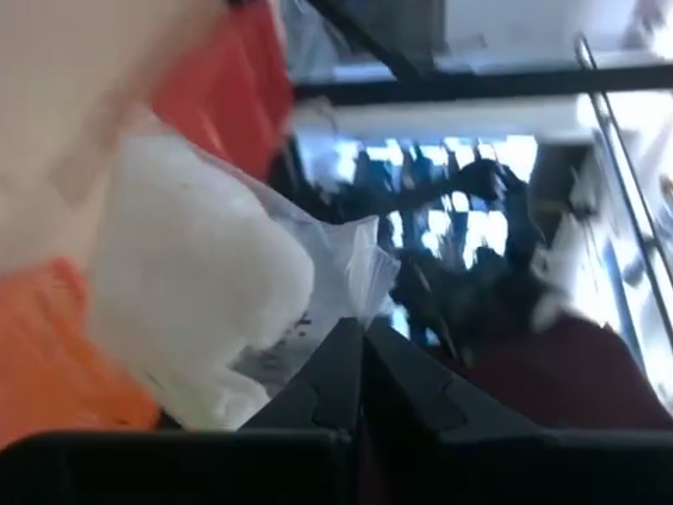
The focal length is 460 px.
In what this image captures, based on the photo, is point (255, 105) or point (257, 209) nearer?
point (257, 209)

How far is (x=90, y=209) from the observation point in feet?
1.11

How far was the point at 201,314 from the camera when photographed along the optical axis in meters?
0.15

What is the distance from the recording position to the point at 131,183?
14.6cm

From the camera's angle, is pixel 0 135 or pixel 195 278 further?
pixel 0 135

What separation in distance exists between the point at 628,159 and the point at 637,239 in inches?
25.12

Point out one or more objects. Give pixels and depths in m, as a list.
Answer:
- packet (195, 293): 0.147 m

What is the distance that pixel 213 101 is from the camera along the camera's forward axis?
454mm

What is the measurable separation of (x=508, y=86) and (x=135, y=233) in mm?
566

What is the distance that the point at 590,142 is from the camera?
398.4 cm

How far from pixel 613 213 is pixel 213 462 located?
13.215 feet

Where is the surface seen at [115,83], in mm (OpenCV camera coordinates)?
(-178, -136, 359)

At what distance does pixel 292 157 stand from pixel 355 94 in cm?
16.9

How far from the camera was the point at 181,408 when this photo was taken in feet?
0.49

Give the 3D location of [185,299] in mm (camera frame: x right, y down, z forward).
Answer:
(-50, 16, 148)

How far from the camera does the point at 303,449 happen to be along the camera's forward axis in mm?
33

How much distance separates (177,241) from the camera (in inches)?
5.77

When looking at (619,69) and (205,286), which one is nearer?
(205,286)
